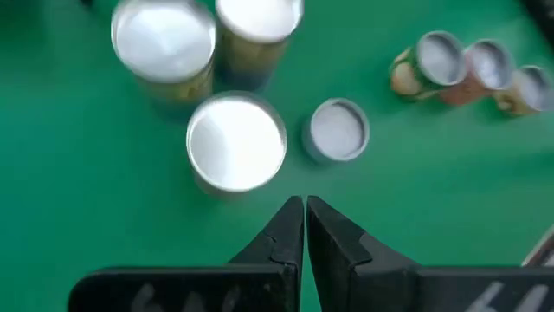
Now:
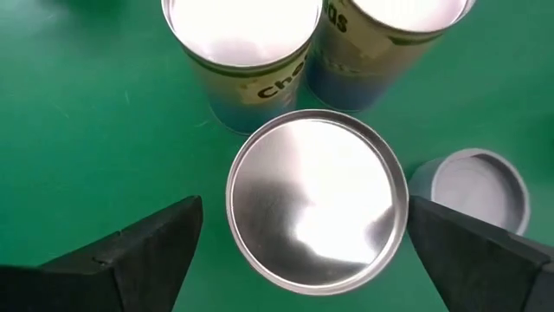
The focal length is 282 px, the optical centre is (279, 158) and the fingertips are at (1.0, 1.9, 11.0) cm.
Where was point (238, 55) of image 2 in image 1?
[171, 72]
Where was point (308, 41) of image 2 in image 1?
[211, 57]
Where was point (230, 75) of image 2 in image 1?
[169, 86]
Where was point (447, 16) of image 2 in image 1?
[288, 26]
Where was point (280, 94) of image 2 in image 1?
[202, 89]
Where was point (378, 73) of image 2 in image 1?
[261, 65]
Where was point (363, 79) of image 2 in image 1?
[253, 70]
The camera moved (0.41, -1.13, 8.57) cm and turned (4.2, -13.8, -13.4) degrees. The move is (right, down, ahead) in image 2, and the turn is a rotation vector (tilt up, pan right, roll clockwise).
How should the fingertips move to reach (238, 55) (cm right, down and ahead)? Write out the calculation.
Same point in image 1: (171, 72)
Lens distortion: small
Corrected for the turn = (171, 72) rotated by (-4.2, 13.8, 13.4) degrees = (263, 84)
Disparity in y = 84 - 55 = 29 px
Pixels from centre = 84 - 158 = -74 px
Depth = (focal length × move down - pixels from centre × move ahead) / disparity = (282 × (-1.13) - (-74) × 8.57) / 29 = (-318.66 - (-634.18)) / 29 = 315.52 / 29 = 10.9 cm
Right of the camera = (x - centre x) × depth / focal length = (238 - 279) × 10.9 / 282 = -1.6 cm
Down from the camera = (y - centre y) × depth / focal length = (55 - 158) × 10.9 / 282 = -4.0 cm
From the fingertips = (right, down, depth) - fingertips = (-1.6, -4.0, 10.9) - (1.0, 1.9, 11.0) = (-2.6, -5.9, -0.1) cm
Is that point where the fingertips would close? no
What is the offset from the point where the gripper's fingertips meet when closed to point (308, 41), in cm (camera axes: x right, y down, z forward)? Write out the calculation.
Same point in image 1: (211, 57)
Lens distortion: small
Corrected for the turn = (211, 57) rotated by (-4.2, 13.8, 13.4) degrees = (302, 77)
Disparity in y = 77 - 41 = 36 px
Pixels from centre = 77 - 158 = -81 px
Depth = (focal length × move down - pixels from centre × move ahead) / disparity = (282 × (-1.13) - (-81) × 8.57) / 36 = (-318.66 - (-694.17)) / 36 = 375.51 / 36 = 10.4 cm
Right of the camera = (x - centre x) × depth / focal length = (308 - 279) × 10.4 / 282 = 1.1 cm
Down from the camera = (y - centre y) × depth / focal length = (41 - 158) × 10.4 / 282 = -4.3 cm
From the fingertips = (right, down, depth) - fingertips = (1.1, -4.3, 10.4) - (1.0, 1.9, 11.0) = (0.1, -6.2, -0.6) cm
Is that point where the fingertips would close? no
